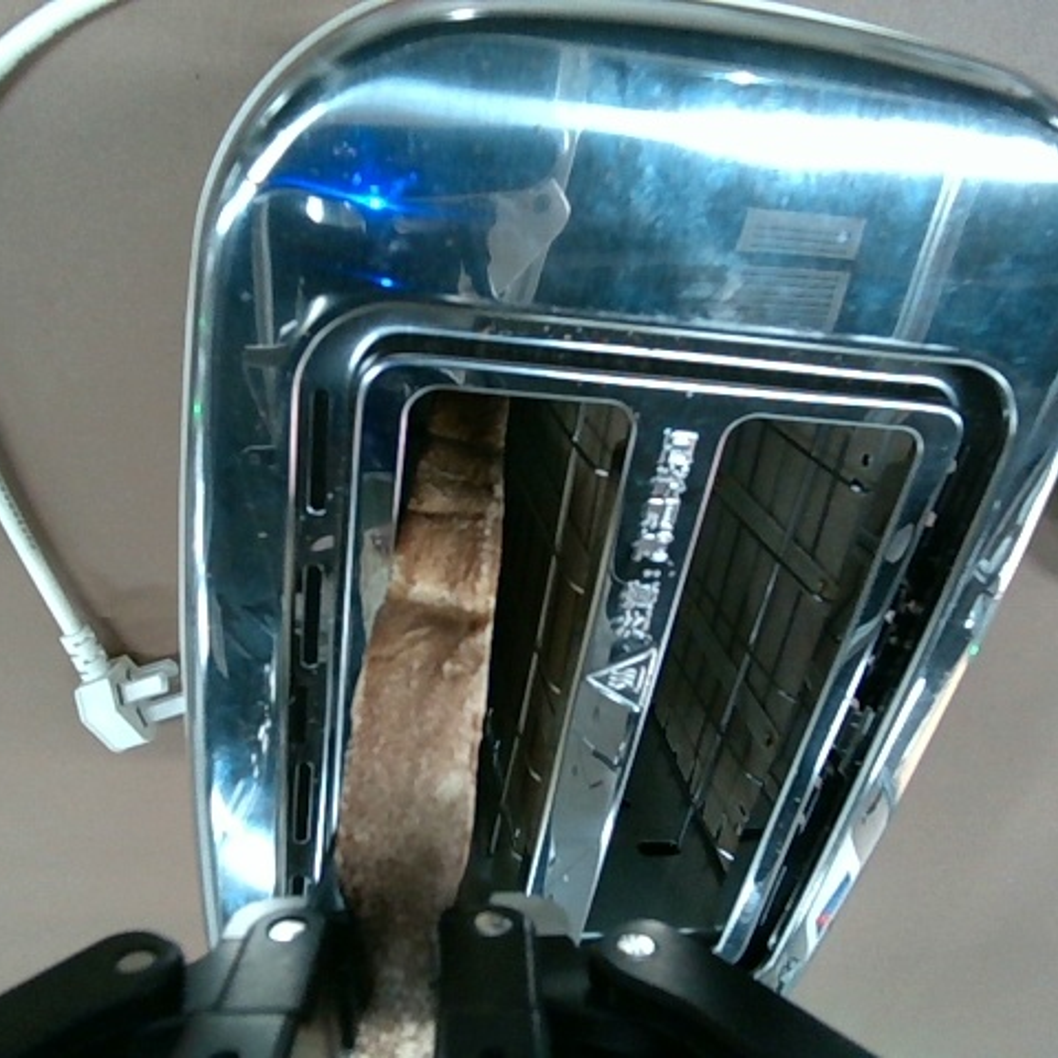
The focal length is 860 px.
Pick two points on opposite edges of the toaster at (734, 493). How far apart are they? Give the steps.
Physical size ≈ 14.9 cm
Endpoints: (187, 447), (1034, 519)
Apparent size = sqrt((1034 - 187)^2 + (519 - 447)^2) = 850 px
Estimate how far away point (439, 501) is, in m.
0.150
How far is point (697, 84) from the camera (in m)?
0.111
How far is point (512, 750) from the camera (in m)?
0.192
